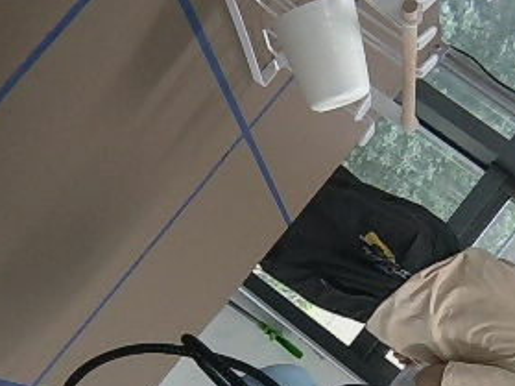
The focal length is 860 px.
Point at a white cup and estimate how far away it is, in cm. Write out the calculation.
Position in the image: (318, 32)
Edge pixels: (309, 2), (343, 104)
Size in pixels = √((343 - 309)² + (104 - 2)²) = 108 px
True size ≈ 8.8 cm
Distance = focal length · true size / size in pixels = 860 · 8.8 / 108 = 70.1 cm
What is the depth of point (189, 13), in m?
0.77
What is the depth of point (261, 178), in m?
1.18
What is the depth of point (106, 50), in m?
0.70
